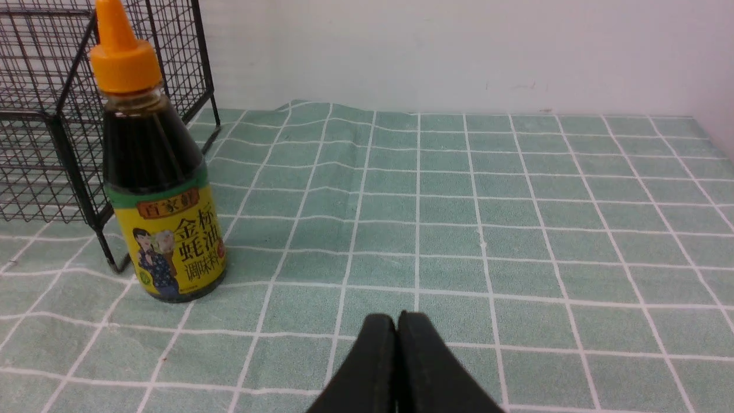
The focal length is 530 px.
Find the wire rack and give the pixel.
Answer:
[47,112]

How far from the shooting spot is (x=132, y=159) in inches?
11.71

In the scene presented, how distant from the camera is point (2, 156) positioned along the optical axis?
49.7 centimetres

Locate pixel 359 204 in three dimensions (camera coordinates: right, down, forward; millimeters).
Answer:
(-7, -2, 474)

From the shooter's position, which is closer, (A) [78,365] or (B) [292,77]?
(A) [78,365]

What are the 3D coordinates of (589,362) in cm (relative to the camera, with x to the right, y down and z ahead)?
(14.0, 9.8, 33.3)

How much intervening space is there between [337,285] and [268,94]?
12.47 inches

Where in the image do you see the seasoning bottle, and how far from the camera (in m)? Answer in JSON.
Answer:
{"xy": [157, 164], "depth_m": 0.303}

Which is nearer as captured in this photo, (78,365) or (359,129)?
(78,365)

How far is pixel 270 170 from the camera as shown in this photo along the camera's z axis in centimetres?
51.6

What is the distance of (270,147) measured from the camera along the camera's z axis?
0.55 meters

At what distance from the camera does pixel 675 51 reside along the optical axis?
574 millimetres

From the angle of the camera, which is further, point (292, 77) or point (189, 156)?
point (292, 77)

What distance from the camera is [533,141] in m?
0.57

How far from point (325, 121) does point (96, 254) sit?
0.28 m

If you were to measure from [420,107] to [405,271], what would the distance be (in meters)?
0.28

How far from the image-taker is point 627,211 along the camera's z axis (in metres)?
0.47

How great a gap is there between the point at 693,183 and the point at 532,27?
224 mm

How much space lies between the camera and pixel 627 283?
15.49 inches
